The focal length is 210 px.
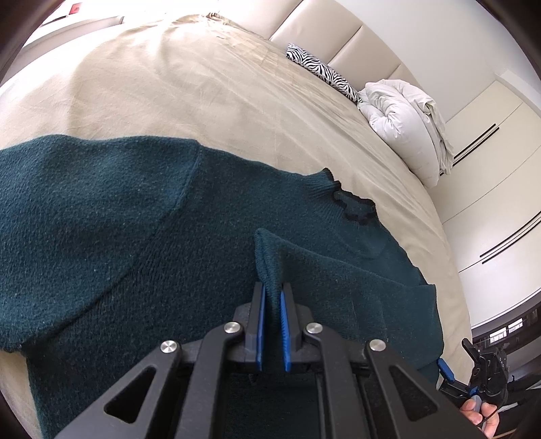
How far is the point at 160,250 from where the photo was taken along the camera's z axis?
95 millimetres

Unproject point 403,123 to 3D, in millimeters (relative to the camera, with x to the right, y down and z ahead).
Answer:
(649, -531, 746)

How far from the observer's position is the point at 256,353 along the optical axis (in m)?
0.07

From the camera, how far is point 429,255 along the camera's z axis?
16.60 inches

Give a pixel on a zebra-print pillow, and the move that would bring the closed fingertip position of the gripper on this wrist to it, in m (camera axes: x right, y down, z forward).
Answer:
[321, 73], offset (0.310, -1.000, 0.818)

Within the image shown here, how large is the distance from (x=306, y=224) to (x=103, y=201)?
156mm

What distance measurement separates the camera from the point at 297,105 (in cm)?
35.9

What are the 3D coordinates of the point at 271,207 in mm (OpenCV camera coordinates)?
(1, -20, 165)

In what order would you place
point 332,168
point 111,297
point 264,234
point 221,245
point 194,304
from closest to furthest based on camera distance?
point 111,297 → point 194,304 → point 221,245 → point 264,234 → point 332,168

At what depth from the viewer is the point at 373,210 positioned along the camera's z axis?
10.28 inches

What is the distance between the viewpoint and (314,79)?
2.793ft

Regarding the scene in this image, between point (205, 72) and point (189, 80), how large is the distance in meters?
0.06

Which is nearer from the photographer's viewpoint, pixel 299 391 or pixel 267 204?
pixel 299 391

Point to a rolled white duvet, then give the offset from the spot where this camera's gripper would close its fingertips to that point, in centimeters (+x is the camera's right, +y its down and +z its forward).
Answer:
[402, 117], offset (64.9, -59.8, 61.1)

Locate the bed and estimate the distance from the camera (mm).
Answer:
(152, 84), 163 mm

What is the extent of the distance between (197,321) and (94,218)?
0.07 meters

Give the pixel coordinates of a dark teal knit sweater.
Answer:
[101, 209]

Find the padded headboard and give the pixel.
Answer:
(321, 30)

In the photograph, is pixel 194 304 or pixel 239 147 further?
pixel 239 147

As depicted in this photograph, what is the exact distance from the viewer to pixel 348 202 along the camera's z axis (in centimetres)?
23.9

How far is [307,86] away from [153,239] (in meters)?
0.75

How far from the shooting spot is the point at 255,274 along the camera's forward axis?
0.12 metres
